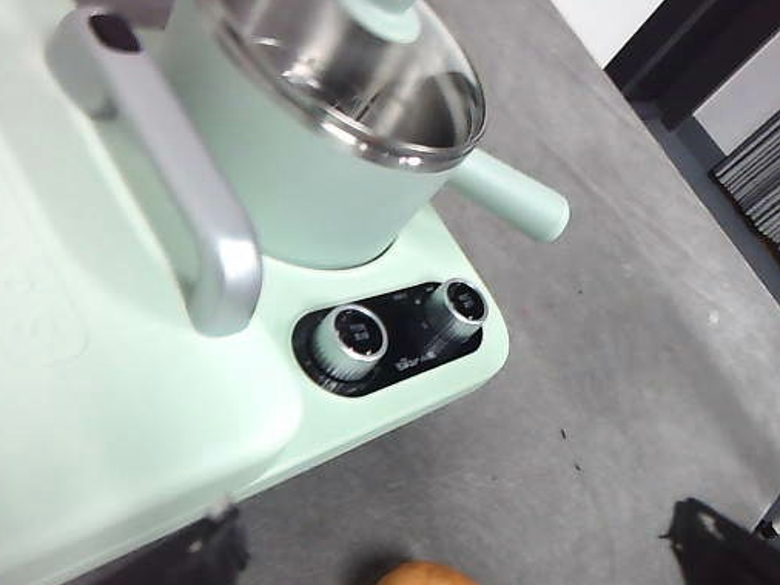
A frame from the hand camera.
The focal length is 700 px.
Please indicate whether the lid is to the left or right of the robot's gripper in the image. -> Left
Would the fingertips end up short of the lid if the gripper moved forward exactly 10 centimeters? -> Yes
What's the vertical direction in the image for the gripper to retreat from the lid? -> Down
